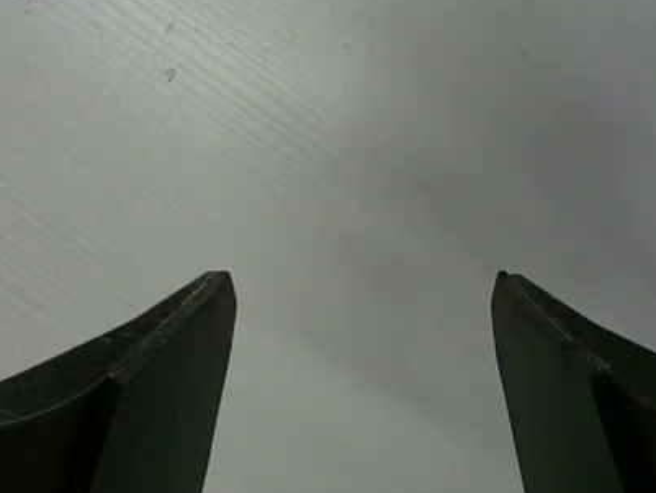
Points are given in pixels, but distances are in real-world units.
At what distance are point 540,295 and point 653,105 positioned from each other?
0.367 feet

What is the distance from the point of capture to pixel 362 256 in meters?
0.235

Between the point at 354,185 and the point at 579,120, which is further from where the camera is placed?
the point at 354,185

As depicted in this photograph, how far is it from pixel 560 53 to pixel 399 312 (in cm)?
10.8

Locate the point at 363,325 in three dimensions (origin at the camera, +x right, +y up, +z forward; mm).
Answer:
(14, -29, 247)

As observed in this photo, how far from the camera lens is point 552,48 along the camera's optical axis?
0.637ft

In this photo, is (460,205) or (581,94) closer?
(581,94)

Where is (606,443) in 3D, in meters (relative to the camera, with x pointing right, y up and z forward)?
(0.034, -0.024, 0.078)

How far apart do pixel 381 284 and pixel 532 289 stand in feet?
0.371

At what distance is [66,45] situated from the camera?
0.711 feet

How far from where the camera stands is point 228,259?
0.799 feet

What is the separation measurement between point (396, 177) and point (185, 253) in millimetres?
85

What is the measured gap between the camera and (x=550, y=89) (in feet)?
0.656

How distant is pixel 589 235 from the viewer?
0.718ft

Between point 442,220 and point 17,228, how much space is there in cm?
16.1

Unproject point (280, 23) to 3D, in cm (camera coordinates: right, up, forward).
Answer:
(-1.5, 7.2, 20.4)

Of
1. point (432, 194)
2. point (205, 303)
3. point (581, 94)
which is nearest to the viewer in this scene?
point (205, 303)

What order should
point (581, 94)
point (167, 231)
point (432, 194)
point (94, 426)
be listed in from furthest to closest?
point (167, 231), point (432, 194), point (581, 94), point (94, 426)

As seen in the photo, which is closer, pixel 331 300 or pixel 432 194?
pixel 432 194

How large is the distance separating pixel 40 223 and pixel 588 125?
0.201 metres

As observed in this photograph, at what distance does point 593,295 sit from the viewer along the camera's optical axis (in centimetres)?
22.9

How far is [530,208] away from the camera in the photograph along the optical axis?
0.716 feet

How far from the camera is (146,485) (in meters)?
0.098
